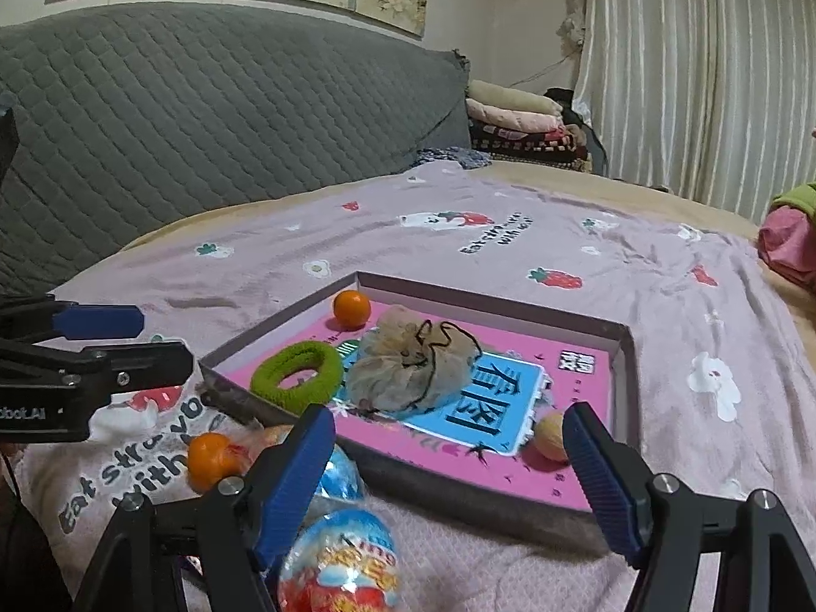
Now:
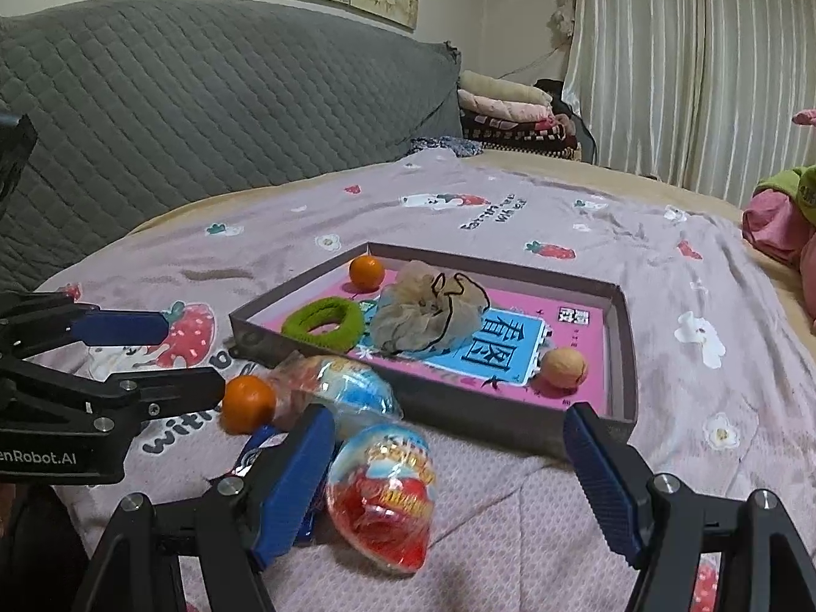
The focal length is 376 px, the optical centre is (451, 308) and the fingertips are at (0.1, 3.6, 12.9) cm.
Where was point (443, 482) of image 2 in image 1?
[412, 571]
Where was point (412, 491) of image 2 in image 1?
[366, 601]
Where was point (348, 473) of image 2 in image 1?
[300, 572]
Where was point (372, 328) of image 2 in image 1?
[348, 381]
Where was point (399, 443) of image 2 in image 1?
[356, 545]
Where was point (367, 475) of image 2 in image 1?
[318, 581]
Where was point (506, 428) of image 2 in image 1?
[489, 509]
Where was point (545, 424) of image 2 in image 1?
[530, 513]
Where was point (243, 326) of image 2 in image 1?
[213, 374]
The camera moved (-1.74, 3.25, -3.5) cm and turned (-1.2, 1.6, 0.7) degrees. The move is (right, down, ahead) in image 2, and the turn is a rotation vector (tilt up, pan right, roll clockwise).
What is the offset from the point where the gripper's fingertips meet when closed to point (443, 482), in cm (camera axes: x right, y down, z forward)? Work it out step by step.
Match in image 1: (412, 571)
Lens distortion: too large to triangulate
Estimated depth ≈ 19.1 cm
Right of the camera ≈ -0.5 cm
Down from the camera ≈ 9.6 cm
From the fingertips = (right, down, depth) - fingertips = (-0.5, 9.6, 19.1) - (0.1, 3.6, 12.9) = (-0.6, 6.0, 6.2) cm
Between the fingers? no
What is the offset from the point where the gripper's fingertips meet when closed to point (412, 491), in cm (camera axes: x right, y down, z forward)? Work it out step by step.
Match in image 1: (366, 601)
Lens distortion: too large to triangulate
Estimated depth ≈ 14.6 cm
Right of the camera ≈ -1.7 cm
Down from the camera ≈ 7.8 cm
From the fingertips = (right, down, depth) - fingertips = (-1.7, 7.8, 14.6) - (0.1, 3.6, 12.9) = (-1.8, 4.2, 1.7) cm
Between the fingers? no
